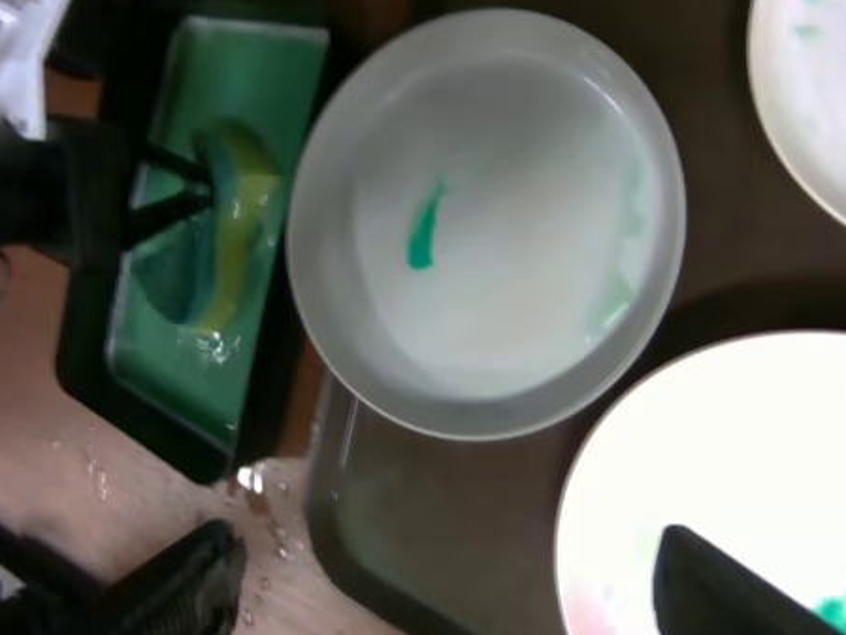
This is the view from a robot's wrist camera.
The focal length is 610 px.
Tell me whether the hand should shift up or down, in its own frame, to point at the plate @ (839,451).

down

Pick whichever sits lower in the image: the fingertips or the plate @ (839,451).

the fingertips

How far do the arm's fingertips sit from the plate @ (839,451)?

19.5 cm

